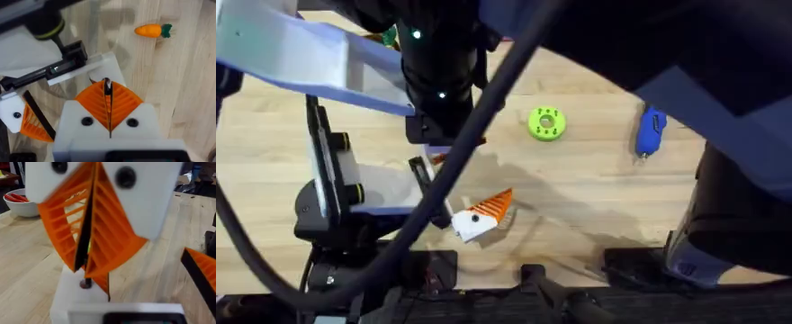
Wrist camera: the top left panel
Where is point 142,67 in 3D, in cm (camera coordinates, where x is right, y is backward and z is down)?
(8.5, -40.6, -3.3)

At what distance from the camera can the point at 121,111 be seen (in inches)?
6.18

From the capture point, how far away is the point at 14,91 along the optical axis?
20.9 cm

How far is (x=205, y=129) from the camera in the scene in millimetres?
503

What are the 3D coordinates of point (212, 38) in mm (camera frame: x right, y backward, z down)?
(253, -399, -103)

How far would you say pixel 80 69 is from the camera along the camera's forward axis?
0.620 feet

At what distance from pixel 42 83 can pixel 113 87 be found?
26.9cm

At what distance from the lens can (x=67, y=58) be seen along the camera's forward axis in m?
0.182

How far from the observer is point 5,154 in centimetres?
154.0

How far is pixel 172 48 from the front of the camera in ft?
1.300

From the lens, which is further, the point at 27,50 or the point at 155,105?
the point at 155,105

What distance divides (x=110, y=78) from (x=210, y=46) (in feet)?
1.076

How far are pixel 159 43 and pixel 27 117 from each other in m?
0.317

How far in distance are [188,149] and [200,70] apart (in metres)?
0.264

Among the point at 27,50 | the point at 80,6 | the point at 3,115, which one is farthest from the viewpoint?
the point at 80,6

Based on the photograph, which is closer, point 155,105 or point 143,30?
point 143,30

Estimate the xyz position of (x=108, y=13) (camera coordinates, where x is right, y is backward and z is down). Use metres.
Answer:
(0.000, -0.351, -0.144)

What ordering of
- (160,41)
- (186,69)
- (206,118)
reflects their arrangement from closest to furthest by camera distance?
(160,41) → (186,69) → (206,118)

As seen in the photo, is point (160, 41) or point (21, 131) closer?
point (21, 131)

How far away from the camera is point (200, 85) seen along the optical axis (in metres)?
0.445

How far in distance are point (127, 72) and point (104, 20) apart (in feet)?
0.439

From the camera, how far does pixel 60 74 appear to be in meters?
0.188

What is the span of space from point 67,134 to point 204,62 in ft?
1.355
